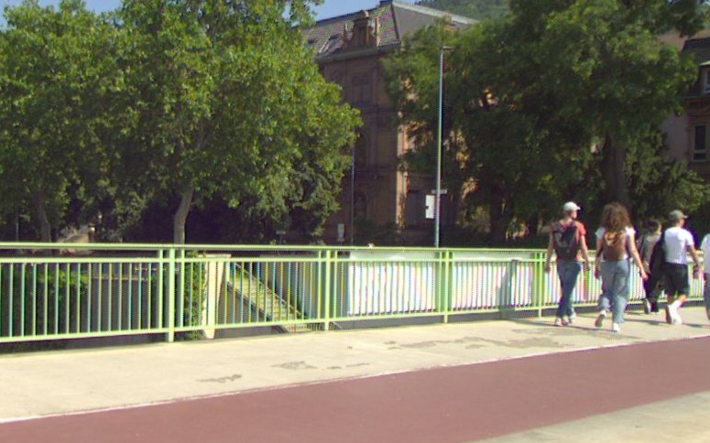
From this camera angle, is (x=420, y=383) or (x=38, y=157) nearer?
(x=420, y=383)

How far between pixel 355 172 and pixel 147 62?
3696 cm

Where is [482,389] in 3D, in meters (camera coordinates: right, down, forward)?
(1.02, 1.36, 8.02)

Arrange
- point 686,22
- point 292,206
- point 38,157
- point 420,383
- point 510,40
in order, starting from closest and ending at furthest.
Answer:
point 420,383
point 38,157
point 510,40
point 686,22
point 292,206

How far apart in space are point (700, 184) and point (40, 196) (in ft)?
129

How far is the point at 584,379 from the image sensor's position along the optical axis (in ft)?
29.4

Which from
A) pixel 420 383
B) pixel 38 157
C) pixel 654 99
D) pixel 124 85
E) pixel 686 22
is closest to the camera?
pixel 420 383

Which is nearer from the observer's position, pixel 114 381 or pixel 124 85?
pixel 114 381

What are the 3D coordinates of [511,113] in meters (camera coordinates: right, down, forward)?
(7.64, -5.25, 49.42)

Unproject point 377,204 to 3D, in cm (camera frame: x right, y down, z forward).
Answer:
(153, -128, 7351)

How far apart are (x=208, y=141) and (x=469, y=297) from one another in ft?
113

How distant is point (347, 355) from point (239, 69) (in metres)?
32.1

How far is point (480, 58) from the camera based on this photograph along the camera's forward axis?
50.2 m

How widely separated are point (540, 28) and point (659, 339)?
40.3 meters

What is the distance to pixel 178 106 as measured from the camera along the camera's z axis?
40704mm

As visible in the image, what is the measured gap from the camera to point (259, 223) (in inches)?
2460

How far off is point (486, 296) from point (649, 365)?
4319mm

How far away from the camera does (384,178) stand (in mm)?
73169

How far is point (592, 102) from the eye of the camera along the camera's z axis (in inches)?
1805

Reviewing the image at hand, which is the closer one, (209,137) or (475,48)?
(209,137)

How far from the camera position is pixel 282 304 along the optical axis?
11063 mm

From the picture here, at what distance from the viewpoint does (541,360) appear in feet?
32.8

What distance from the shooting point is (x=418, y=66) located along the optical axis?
5214 centimetres
